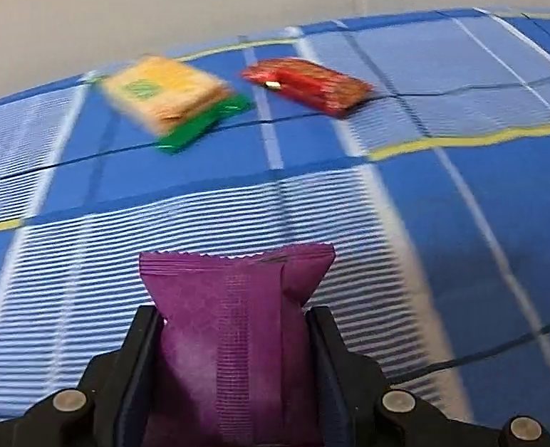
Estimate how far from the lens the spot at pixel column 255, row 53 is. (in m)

0.298 m

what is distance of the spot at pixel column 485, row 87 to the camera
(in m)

0.235 m

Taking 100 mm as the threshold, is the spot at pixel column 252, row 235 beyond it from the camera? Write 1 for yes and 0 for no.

1

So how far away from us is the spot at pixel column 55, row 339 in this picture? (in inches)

5.9 in

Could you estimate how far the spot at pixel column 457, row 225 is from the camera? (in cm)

16.6 cm

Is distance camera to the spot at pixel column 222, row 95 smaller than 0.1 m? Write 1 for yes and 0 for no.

0

